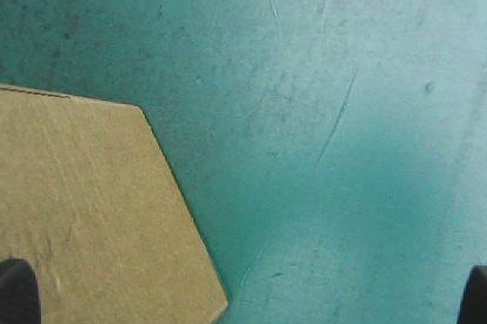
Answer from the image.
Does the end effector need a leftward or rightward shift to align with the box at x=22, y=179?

left

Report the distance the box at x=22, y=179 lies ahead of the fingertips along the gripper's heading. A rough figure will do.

around 4 centimetres

